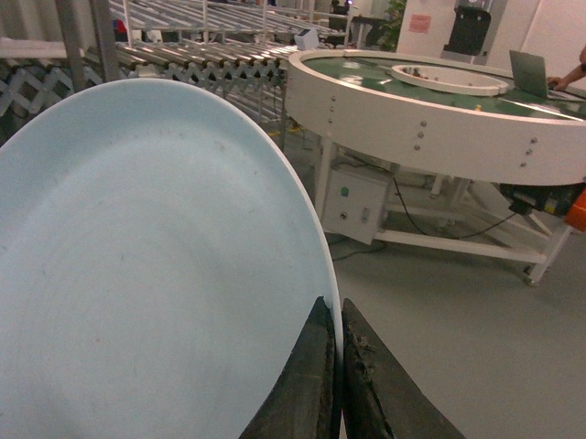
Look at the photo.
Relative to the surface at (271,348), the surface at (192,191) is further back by 31 millimetres.
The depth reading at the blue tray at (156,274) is 134 millimetres.
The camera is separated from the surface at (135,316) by 133 millimetres.
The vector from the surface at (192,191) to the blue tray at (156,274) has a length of 33 millimetres.
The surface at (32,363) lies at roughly 139 millimetres from the camera.
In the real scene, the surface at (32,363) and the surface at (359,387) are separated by 132 millimetres, point to point.
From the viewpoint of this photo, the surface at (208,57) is 1979 millimetres away.
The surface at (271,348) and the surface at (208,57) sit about 2158 millimetres from each other.
